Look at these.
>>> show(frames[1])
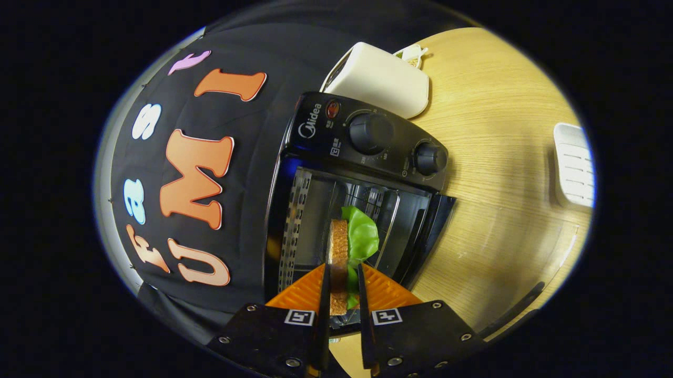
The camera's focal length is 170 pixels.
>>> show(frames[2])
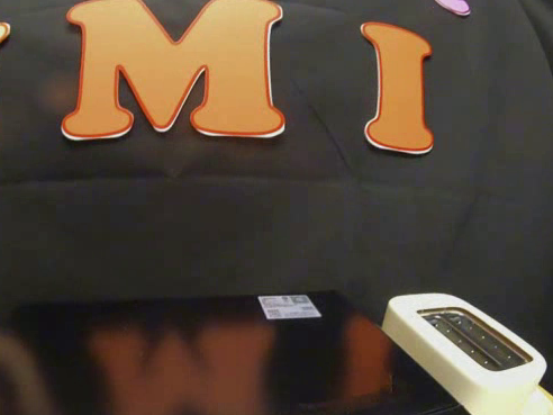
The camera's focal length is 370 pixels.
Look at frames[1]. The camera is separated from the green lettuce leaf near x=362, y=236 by 13.9 cm.
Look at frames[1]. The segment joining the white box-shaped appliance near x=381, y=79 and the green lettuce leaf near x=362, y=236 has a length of 22.6 cm.
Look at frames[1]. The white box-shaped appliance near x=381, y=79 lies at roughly 17.6 cm from the camera.
